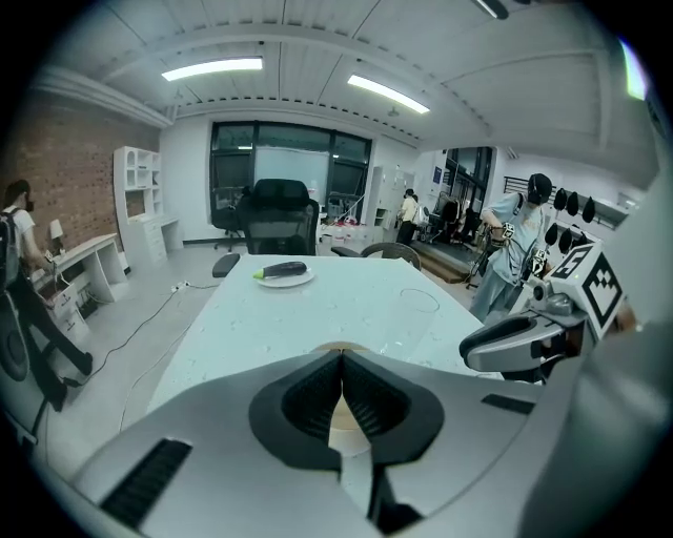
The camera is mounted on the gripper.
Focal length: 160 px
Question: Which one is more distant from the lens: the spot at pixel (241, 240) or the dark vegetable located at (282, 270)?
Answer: the spot at pixel (241, 240)

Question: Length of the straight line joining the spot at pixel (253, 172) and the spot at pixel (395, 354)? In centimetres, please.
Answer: 385.4 cm

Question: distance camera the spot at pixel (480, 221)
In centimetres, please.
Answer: 371.1 cm

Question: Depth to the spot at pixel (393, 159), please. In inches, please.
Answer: 125.3 in

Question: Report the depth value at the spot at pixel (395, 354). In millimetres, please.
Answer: 266 mm

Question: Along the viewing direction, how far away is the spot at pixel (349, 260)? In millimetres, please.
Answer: 659 mm

